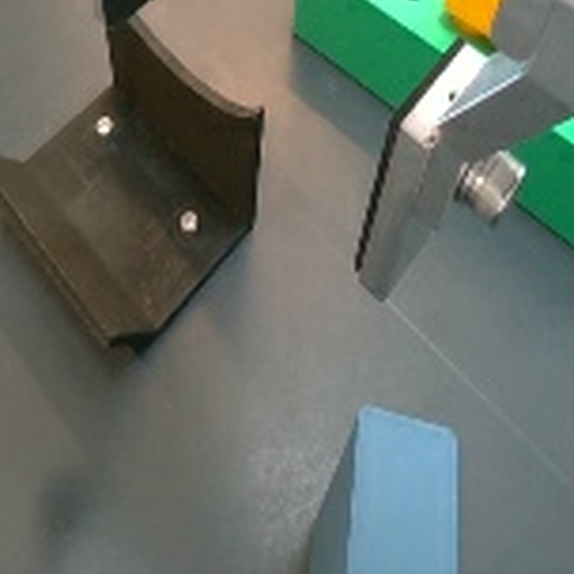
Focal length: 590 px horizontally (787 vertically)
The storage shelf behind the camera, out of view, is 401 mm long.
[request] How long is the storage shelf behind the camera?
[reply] The storage shelf is 401 mm long.
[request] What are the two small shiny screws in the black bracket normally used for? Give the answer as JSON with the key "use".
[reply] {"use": "fastening parts together"}
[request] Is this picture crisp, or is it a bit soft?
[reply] The picture is a bit soft and blurry, with little fine detail.
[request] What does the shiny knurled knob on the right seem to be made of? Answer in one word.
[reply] Metal
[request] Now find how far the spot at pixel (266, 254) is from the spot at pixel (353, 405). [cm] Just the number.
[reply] 7.9
